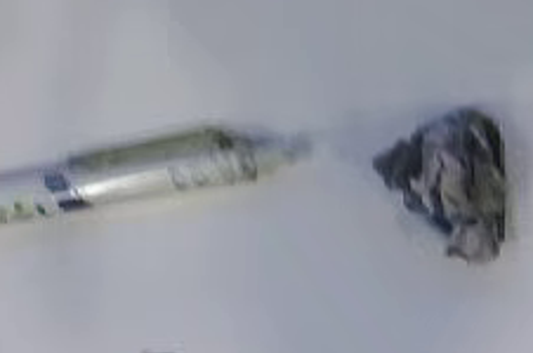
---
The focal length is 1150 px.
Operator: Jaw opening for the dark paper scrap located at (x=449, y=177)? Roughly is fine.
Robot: 3 cm
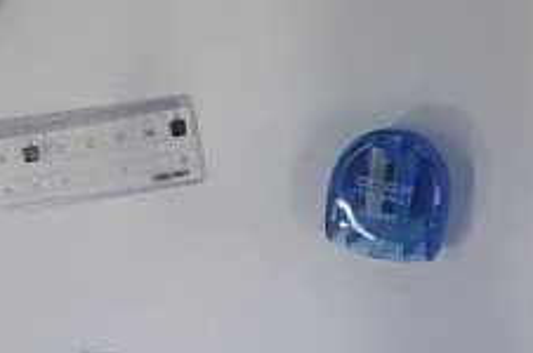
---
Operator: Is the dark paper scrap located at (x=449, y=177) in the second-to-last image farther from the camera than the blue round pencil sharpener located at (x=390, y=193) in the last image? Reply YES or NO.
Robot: NO
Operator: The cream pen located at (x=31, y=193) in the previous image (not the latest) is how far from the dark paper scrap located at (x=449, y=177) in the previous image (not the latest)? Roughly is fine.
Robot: 11 cm
